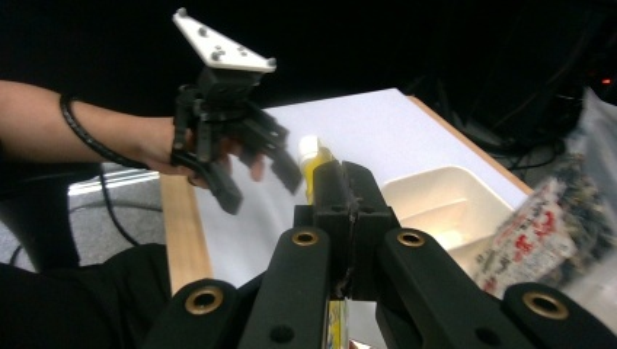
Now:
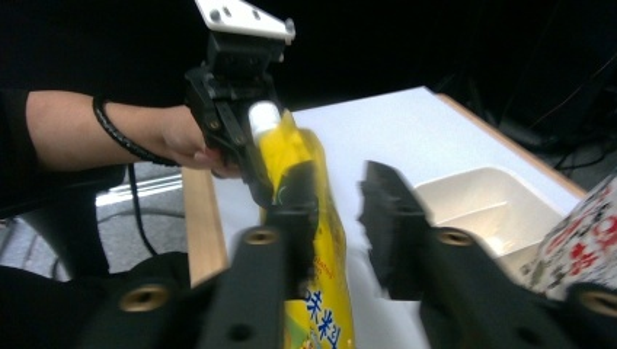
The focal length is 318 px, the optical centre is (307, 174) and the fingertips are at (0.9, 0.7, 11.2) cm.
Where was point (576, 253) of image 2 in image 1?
[521, 243]
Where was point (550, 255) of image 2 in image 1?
[501, 245]
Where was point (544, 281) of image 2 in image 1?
[495, 267]
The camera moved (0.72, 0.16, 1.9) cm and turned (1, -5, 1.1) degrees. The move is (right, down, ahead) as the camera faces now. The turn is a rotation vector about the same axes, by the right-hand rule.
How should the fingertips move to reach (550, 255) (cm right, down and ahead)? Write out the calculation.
Same point in image 1: (501, 245)
Lens distortion: small
With the camera's turn undone = (501, 245) rotated by (-1, 5, -1.1) degrees = (544, 251)
Parallax in x = 544 - 550 = -6 px, too small to triangulate
Estimated depth ≈ 27.1 cm
Right of the camera ≈ 21.0 cm
Down from the camera ≈ 7.0 cm
Offset = (right, down, depth) - fingertips = (21.0, 7.0, 27.1) - (0.9, 0.7, 11.2) = (20.1, 6.3, 15.9) cm
Would closing now pinch that exact spot? no
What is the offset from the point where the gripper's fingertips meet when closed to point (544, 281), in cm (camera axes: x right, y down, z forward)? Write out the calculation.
Same point in image 1: (495, 267)
Lens distortion: small
With the camera's turn undone = (495, 267) rotated by (-1, 5, -1.1) degrees = (538, 275)
Parallax in x = 538 - 544 = -6 px, too small to triangulate
Estimated depth ≈ 26.1 cm
Right of the camera ≈ 19.7 cm
Down from the camera ≈ 8.9 cm
Offset = (right, down, depth) - fingertips = (19.7, 8.9, 26.1) - (0.9, 0.7, 11.2) = (18.8, 8.2, 14.9) cm
Would closing now pinch that exact spot? no
